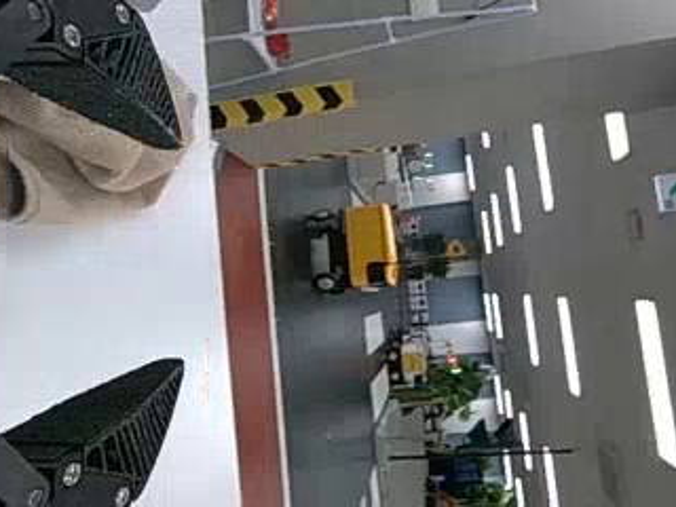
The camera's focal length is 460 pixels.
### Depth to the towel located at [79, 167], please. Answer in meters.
Around 0.344 m

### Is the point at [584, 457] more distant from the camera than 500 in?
No

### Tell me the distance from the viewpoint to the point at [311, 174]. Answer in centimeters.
Around 460.1 cm

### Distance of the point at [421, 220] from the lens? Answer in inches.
Around 420.7 in

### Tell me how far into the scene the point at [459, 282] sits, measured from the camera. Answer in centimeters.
Around 1073.7 cm

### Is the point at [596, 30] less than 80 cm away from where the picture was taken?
No

